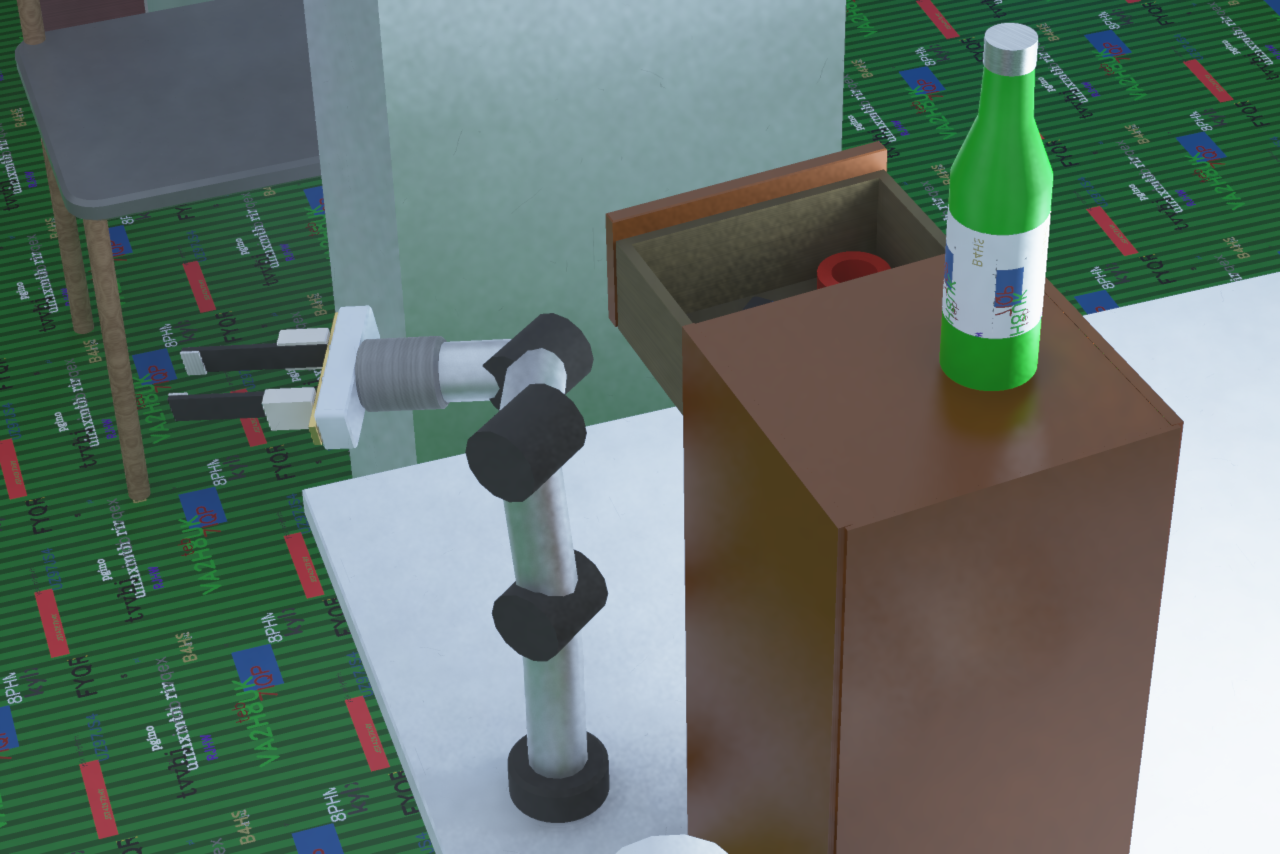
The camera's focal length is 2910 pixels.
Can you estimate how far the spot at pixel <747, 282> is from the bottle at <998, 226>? 1.1 feet
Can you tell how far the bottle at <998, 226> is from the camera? 5.6 feet
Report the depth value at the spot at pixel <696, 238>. 6.4 feet
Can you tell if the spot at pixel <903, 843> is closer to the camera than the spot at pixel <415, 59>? Yep
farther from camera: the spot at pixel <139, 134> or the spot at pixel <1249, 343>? The spot at pixel <139, 134>
